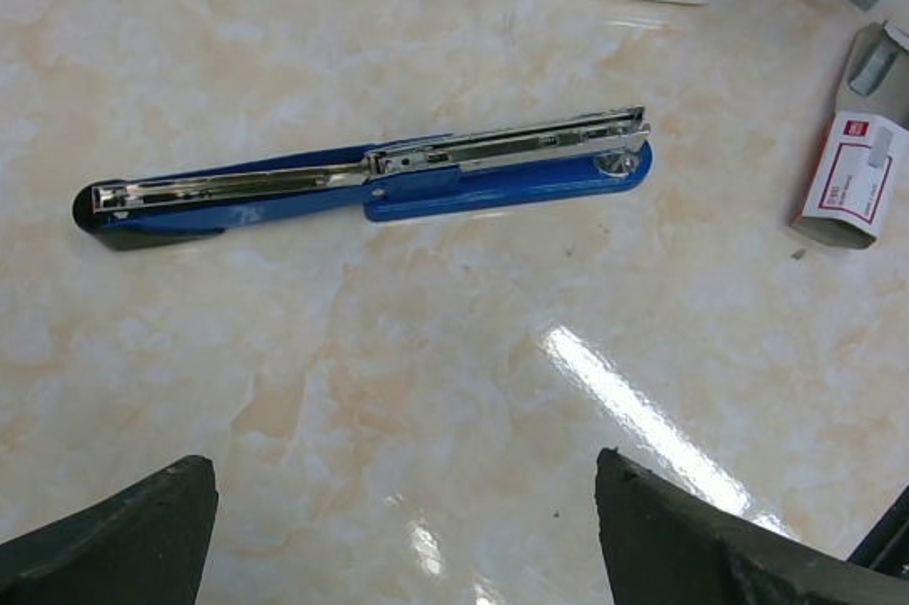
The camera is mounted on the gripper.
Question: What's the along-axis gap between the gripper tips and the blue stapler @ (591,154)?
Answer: Around 0.221 meters

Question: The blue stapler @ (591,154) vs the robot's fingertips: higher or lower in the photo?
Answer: Higher

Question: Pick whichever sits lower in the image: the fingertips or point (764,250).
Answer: The fingertips

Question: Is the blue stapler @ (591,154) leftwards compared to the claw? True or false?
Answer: False

